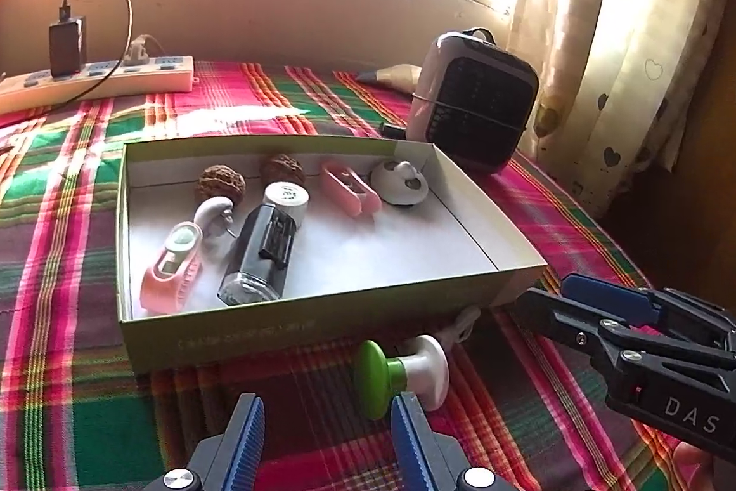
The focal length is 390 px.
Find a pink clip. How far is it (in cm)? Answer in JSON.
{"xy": [342, 183], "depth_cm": 25.2}
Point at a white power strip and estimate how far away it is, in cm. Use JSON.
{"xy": [165, 75], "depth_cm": 34.2}
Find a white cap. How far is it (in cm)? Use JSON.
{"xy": [288, 198], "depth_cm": 22.5}
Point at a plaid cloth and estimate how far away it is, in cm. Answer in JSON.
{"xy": [14, 255], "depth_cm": 17.5}
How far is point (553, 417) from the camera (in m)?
0.187
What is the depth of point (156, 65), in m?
0.349
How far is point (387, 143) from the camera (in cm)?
28.2
